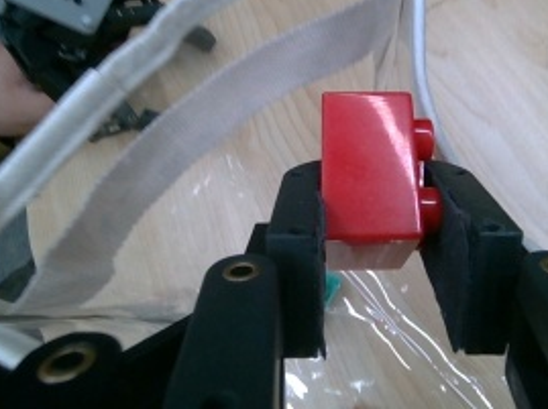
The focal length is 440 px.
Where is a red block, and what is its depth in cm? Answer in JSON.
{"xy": [377, 141], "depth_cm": 10.2}
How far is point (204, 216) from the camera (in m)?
0.33
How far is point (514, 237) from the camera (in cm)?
7.4
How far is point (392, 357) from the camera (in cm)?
27.7
